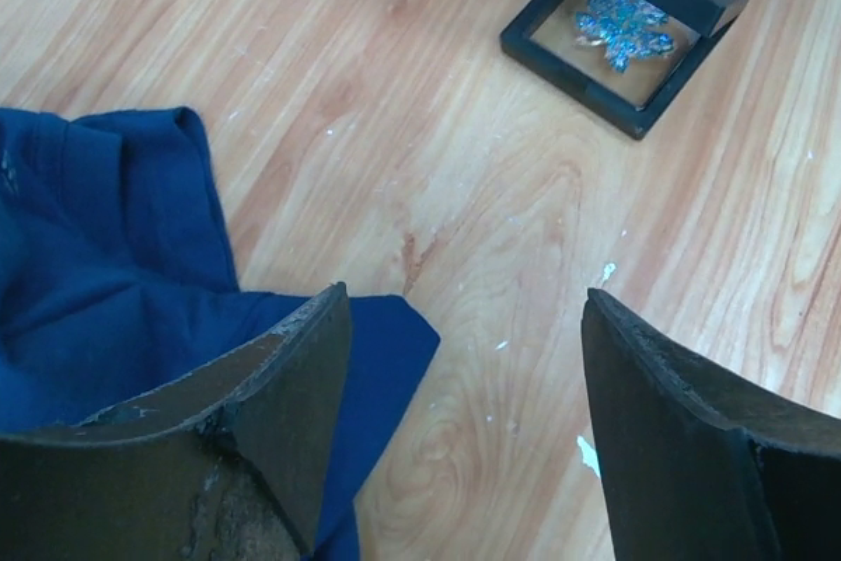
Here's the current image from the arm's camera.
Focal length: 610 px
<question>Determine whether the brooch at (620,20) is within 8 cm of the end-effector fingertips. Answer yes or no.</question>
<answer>no</answer>
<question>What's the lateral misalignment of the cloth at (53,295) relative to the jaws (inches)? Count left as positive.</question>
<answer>+4.2</answer>
